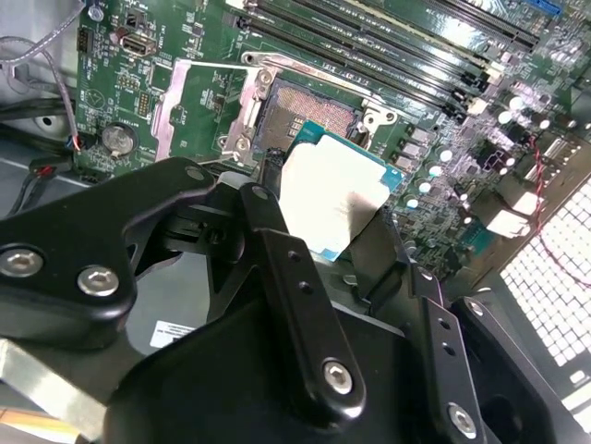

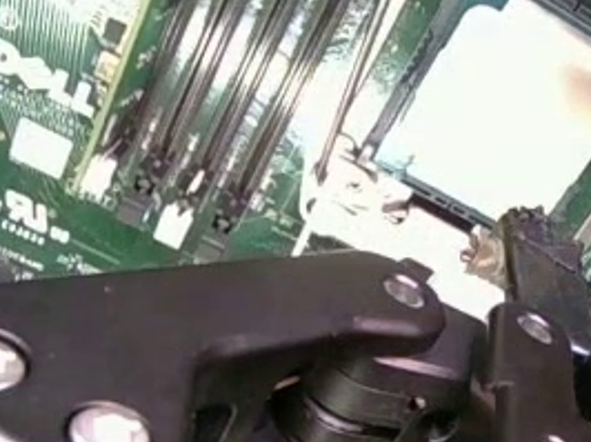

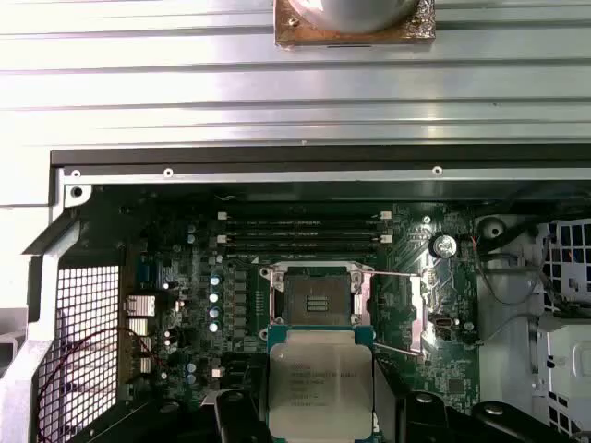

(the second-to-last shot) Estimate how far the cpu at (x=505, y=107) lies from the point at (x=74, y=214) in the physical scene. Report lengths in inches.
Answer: Around 4.5 inches.
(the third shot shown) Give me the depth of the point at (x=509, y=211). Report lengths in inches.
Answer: Roughly 13.6 inches from the viewpoint.
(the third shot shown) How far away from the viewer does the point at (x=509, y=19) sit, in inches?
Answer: Close to 14.0 inches.
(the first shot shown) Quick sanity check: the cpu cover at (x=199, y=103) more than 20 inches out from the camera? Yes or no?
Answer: no
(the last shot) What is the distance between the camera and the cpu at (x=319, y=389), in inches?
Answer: The depth is 5.9 inches.
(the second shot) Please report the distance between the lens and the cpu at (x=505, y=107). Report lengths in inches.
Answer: That's 7.9 inches.
